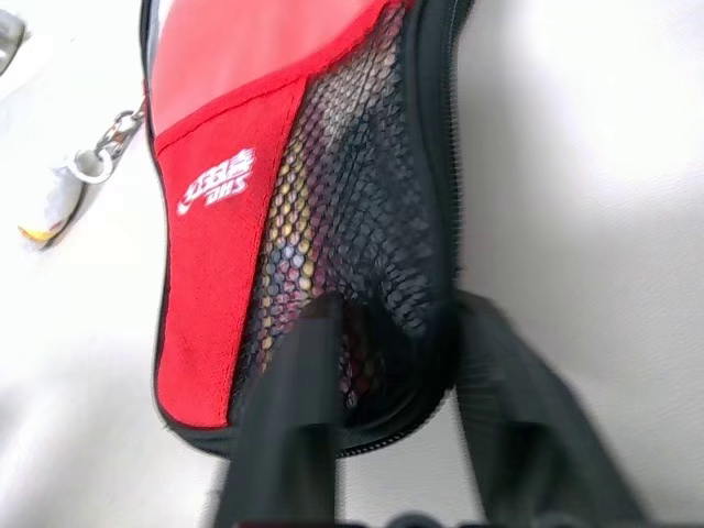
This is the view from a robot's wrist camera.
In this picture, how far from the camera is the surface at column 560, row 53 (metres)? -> In this image, the depth of the surface at column 560, row 53 is roughly 0.132 m.
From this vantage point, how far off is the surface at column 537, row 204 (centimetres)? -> Looking through the camera, the surface at column 537, row 204 is about 12.3 cm away.
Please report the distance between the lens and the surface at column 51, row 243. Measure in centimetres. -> The distance from the camera to the surface at column 51, row 243 is 30.1 cm.
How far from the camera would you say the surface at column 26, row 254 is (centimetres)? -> From where the picture was taken, the surface at column 26, row 254 is about 31.7 cm away.
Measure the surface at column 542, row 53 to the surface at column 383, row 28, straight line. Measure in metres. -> The real-world distance between the surface at column 542, row 53 and the surface at column 383, row 28 is approximately 0.056 m.
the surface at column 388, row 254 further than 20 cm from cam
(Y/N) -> N.
